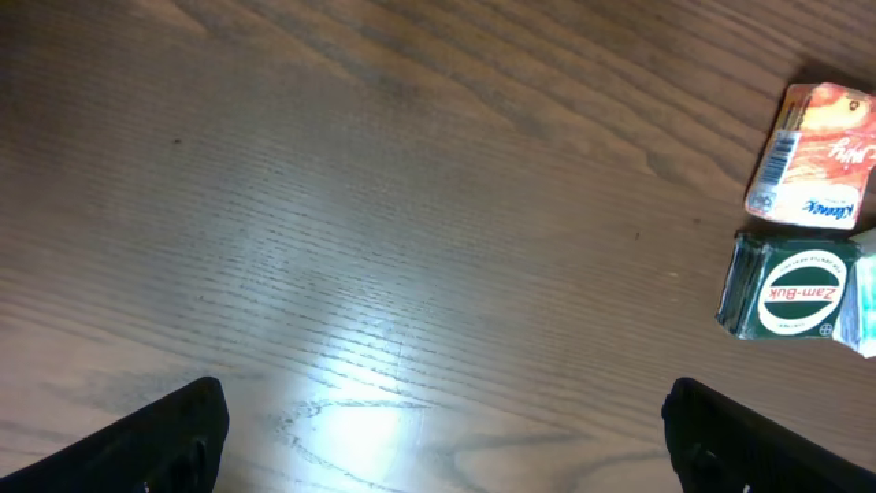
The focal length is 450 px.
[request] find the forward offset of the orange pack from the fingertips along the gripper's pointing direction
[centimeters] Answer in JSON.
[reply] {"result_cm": 16.0}
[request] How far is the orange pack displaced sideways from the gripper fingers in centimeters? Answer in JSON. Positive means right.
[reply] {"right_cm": 20.1}
